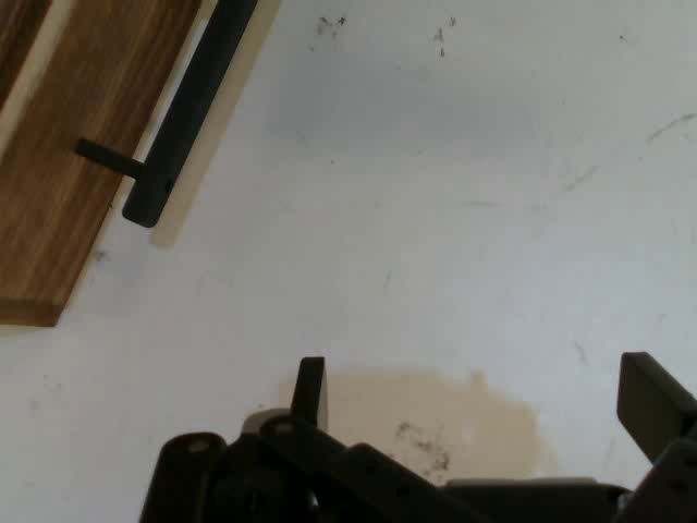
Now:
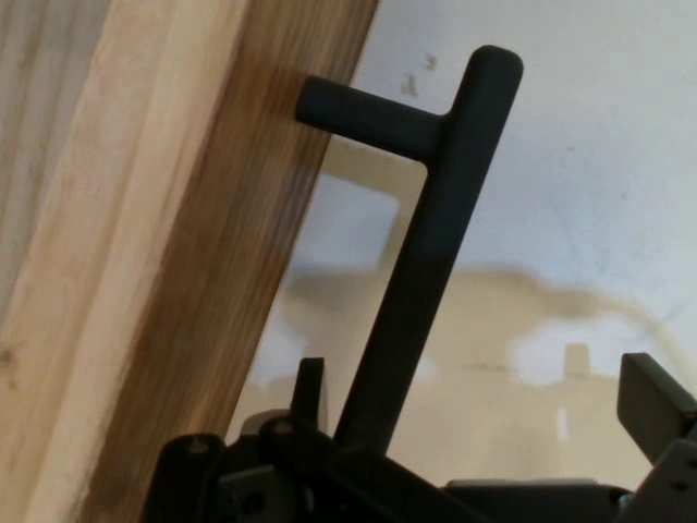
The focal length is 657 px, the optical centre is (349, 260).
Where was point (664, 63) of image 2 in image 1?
[594, 25]
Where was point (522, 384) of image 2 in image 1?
[499, 208]
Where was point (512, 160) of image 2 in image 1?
[501, 77]
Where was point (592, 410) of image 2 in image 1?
[540, 224]
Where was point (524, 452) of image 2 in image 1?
[497, 249]
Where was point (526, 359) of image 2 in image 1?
[502, 194]
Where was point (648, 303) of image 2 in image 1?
[577, 162]
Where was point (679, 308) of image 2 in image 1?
[595, 166]
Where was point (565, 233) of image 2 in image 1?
[530, 121]
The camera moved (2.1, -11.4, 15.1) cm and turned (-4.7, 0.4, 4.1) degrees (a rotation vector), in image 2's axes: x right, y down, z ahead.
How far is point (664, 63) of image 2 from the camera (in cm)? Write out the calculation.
In image 1: (594, 25)
Lens distortion: small
Without the rotation = (594, 25) rotated by (4.7, -0.4, -4.1) degrees = (577, -55)
Disparity in y = -55 - 63 = -118 px
Pixels from centre = -55 - 260 = -315 px
Depth = (focal length · move down - pixels from centre · move ahead) / disparity = (657 · (-11.4) - (-315) · 15.1) / (-118) = (-7489.8 - (-4756.5)) / (-118) = -2733.3 / (-118) = 23.2 cm
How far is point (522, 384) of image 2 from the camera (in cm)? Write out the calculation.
In image 1: (499, 208)
Lens distortion: small
Without the rotation = (499, 208) rotated by (4.7, -0.4, -4.1) degrees = (490, 143)
Disparity in y = 143 - 384 = -241 px
Pixels from centre = 143 - 260 = -117 px
Depth = (focal length · move down - pixels from centre · move ahead) / disparity = (657 · (-11.4) - (-117) · 15.1) / (-241) = (-7489.8 - (-1766.7)) / (-241) = -5723.1 / (-241) = 23.7 cm
